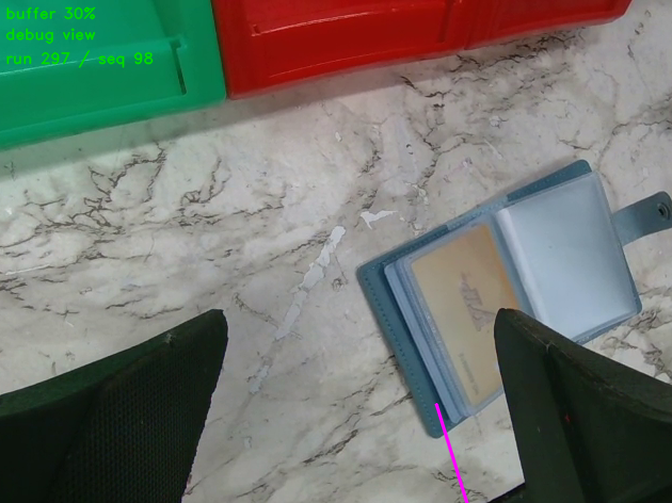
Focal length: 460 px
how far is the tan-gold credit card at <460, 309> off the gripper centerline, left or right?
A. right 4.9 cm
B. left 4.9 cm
A.
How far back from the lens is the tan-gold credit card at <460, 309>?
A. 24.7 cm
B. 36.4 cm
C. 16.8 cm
A.
